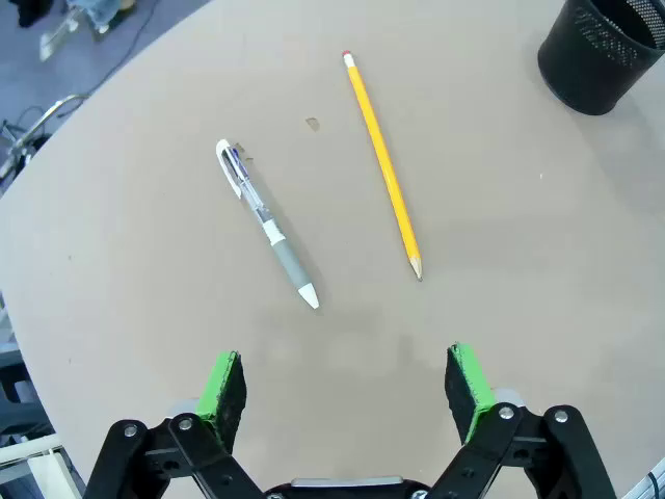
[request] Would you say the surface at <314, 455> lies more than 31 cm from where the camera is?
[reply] no
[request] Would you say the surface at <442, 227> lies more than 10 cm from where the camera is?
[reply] yes
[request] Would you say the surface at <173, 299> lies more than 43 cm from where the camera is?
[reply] no
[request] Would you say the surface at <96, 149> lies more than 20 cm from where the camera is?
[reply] yes
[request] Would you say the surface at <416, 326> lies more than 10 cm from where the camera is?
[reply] yes
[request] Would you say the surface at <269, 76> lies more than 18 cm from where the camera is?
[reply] yes
